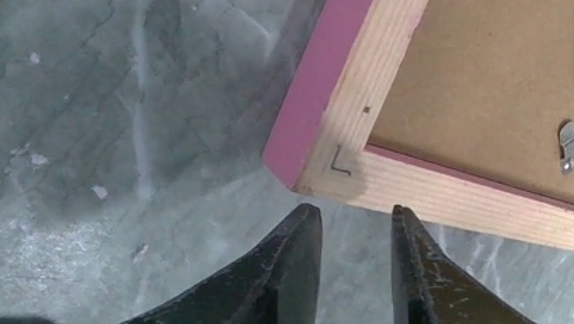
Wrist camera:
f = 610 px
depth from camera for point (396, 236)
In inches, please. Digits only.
4.7

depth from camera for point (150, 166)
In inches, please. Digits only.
6.0

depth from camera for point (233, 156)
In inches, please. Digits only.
6.4

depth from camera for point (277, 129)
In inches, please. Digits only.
6.4

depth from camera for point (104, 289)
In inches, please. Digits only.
6.4

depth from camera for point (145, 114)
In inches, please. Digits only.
5.8

